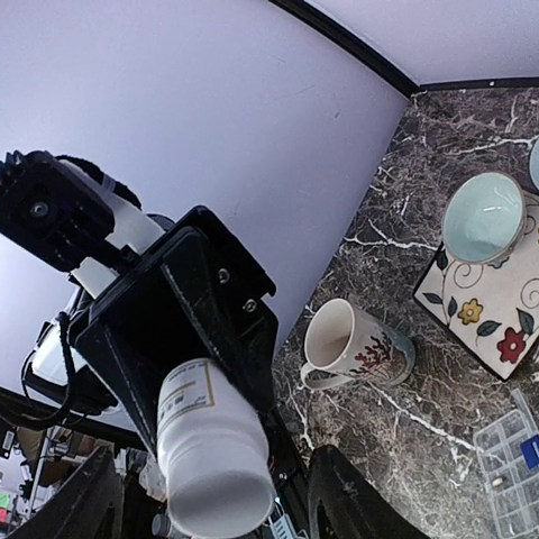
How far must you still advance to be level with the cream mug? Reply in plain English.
Roughly 0.279 metres.

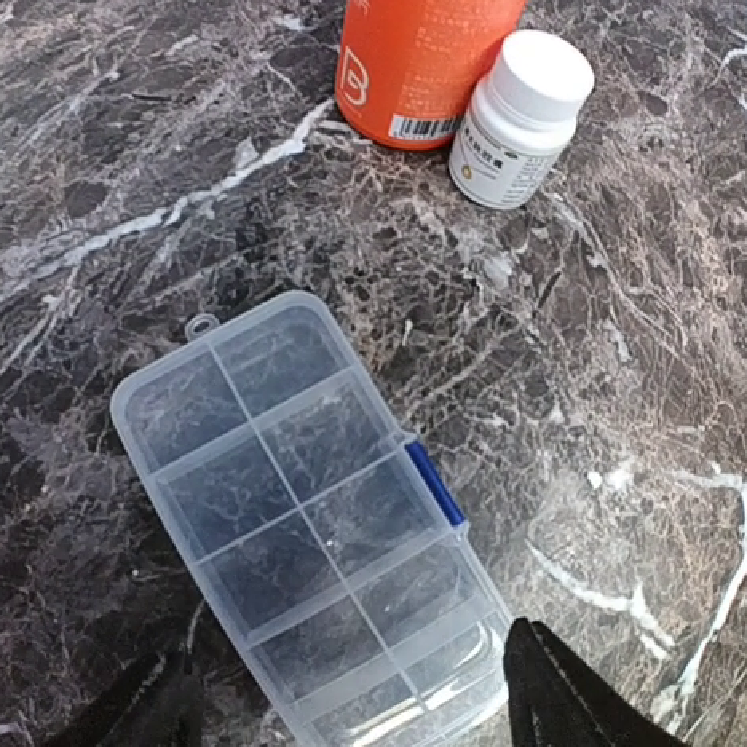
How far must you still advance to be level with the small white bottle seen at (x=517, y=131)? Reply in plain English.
Roughly 0.096 metres.

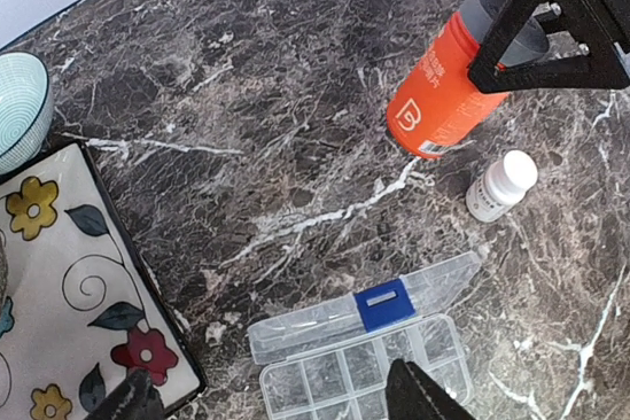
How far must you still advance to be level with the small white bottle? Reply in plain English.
Roughly 0.145 metres.

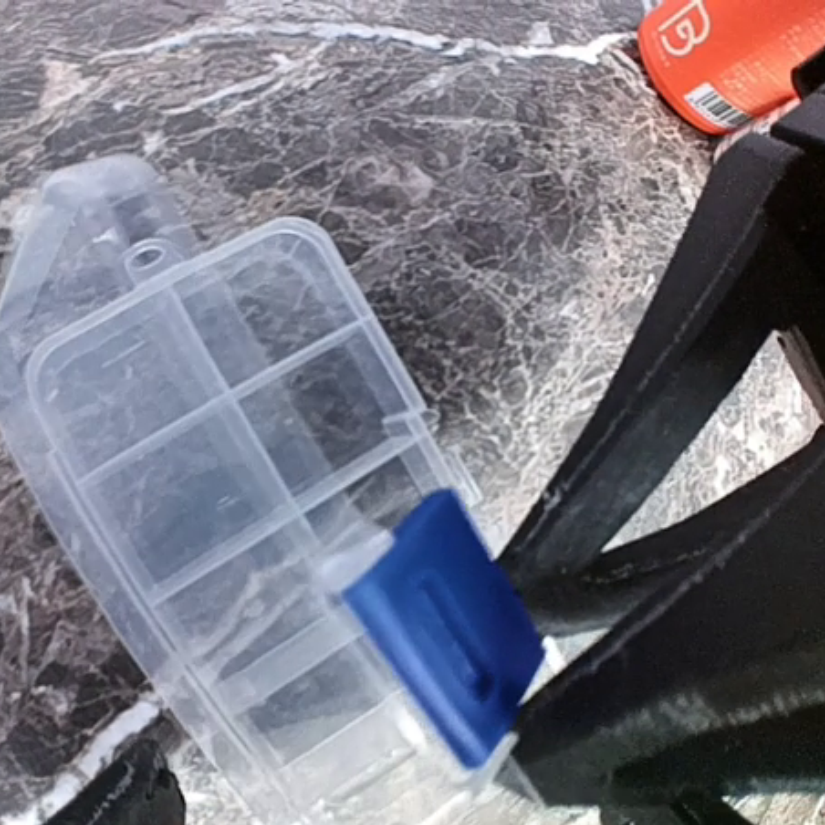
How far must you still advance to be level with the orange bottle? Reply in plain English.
Roughly 0.117 metres.

